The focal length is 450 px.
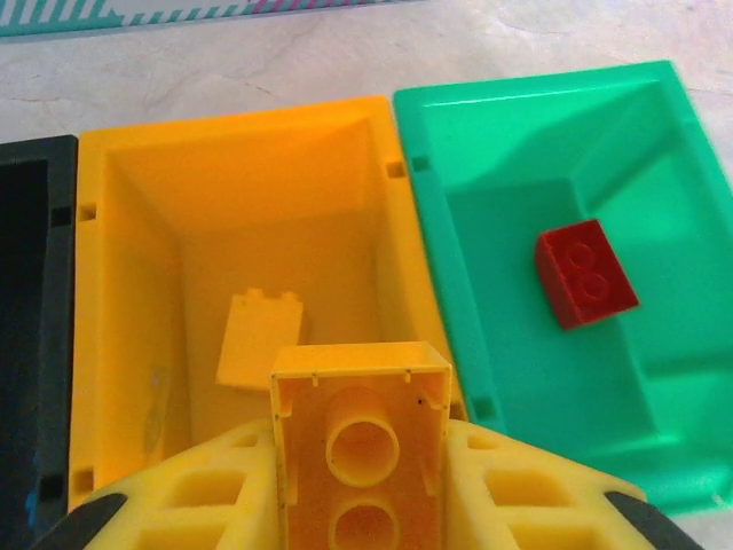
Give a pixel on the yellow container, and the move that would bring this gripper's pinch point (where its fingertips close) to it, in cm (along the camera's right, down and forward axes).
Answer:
(127, 288), offset (-8.8, -3.1, 7.5)

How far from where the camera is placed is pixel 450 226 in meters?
0.160

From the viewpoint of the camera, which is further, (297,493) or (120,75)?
(120,75)

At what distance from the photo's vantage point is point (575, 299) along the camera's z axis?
0.213 meters

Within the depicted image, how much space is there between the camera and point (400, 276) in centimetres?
16.2

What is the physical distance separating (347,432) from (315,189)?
0.154m

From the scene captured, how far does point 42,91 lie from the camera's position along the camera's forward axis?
267 millimetres

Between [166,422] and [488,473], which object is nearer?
[488,473]

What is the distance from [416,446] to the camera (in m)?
0.080

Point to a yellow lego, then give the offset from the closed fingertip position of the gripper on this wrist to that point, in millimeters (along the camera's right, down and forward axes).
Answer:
[361,418], offset (-1, -11, -17)

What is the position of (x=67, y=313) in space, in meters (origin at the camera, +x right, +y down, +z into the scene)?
(-0.097, 0.012, 0.148)

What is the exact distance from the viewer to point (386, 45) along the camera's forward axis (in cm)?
28.4

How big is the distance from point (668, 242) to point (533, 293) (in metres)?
0.064

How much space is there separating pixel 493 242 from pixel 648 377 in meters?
0.099

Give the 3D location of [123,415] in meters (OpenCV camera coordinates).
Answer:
(-0.080, 0.047, 0.150)

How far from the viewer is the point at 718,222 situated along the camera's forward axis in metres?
0.168

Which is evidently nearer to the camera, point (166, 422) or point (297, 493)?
point (297, 493)

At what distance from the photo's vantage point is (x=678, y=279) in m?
0.189

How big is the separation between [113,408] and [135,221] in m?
0.077

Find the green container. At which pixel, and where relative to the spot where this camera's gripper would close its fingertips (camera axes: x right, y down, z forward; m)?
(504, 150), offset (0.069, -0.096, 0.124)
